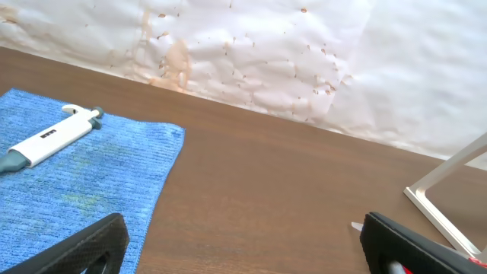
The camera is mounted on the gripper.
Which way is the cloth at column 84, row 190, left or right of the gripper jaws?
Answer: left
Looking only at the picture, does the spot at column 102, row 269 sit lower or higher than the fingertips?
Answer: lower
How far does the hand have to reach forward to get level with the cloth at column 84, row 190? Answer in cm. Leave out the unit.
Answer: 14.6
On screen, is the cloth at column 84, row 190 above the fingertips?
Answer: yes
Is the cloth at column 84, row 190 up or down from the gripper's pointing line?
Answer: down
